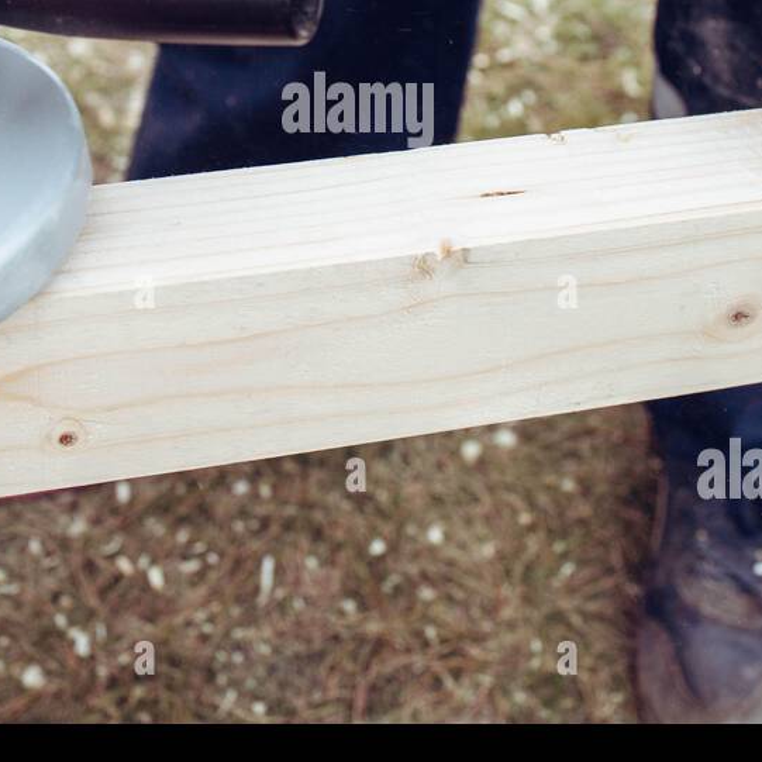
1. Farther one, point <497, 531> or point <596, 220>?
point <497, 531>
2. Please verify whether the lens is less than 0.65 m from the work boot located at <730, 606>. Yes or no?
no
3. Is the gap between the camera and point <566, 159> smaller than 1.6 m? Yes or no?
yes
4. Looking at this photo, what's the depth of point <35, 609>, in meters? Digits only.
1.058
